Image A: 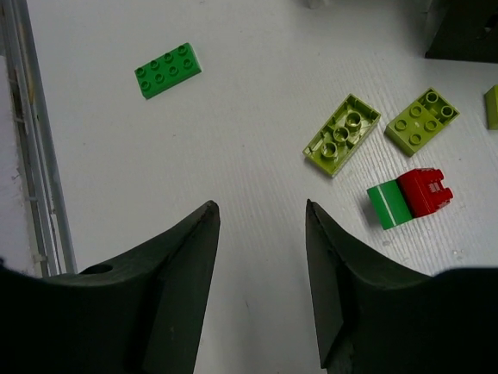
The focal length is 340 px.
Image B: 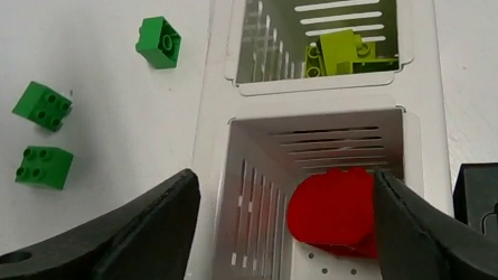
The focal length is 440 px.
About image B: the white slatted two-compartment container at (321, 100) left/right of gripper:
right
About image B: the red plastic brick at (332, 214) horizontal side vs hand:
right
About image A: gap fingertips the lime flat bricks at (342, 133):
16 centimetres
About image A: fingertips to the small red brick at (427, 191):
13 centimetres
